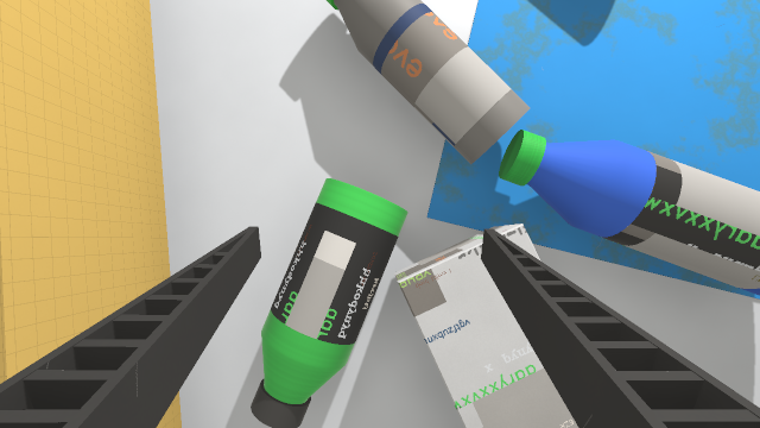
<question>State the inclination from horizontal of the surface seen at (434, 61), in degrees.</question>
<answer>14</answer>
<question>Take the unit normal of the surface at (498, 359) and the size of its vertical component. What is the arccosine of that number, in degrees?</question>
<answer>0</answer>
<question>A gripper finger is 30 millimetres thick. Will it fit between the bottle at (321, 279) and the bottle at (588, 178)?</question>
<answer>yes</answer>
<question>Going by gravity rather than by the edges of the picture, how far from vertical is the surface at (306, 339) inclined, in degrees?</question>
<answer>86</answer>
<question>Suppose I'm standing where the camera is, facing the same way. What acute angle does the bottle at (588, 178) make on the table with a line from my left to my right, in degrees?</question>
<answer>21</answer>
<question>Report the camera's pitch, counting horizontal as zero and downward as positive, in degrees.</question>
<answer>86</answer>
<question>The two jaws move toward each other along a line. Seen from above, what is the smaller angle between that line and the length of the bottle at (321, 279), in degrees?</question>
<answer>68</answer>
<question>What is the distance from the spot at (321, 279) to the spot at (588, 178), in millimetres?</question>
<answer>148</answer>
